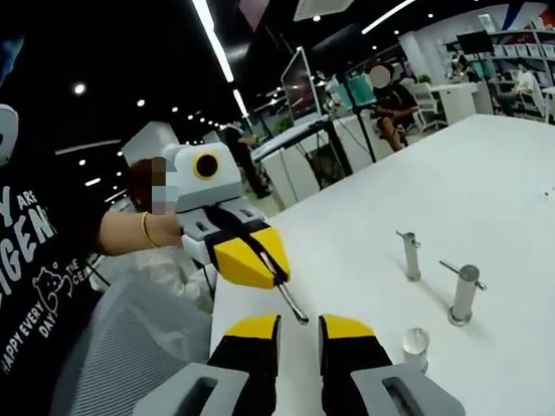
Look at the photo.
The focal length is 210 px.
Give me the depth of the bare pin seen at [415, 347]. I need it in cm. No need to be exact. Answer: 9
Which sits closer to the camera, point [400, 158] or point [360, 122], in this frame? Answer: point [400, 158]
